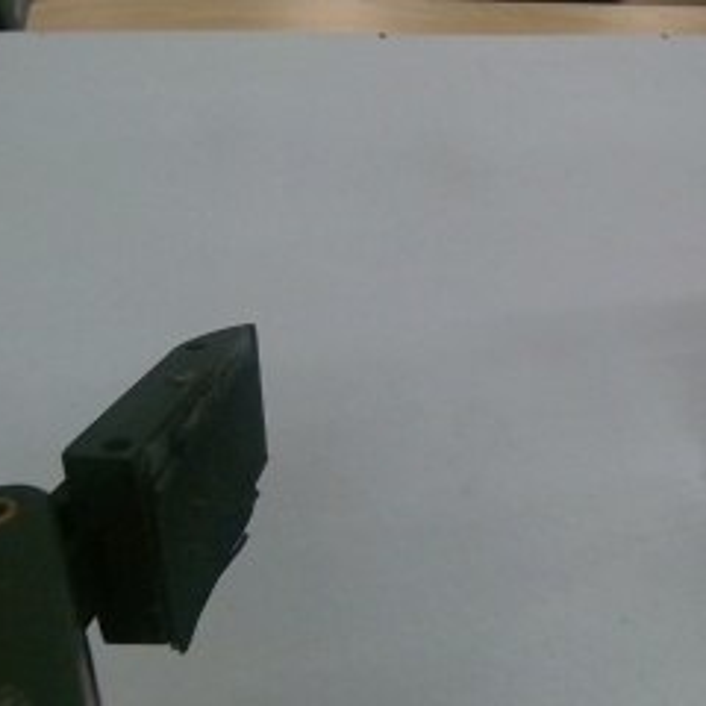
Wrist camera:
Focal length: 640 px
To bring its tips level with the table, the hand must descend 3.0 in.
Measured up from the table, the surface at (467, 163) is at 0.0 in.
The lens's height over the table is 6.5 in.
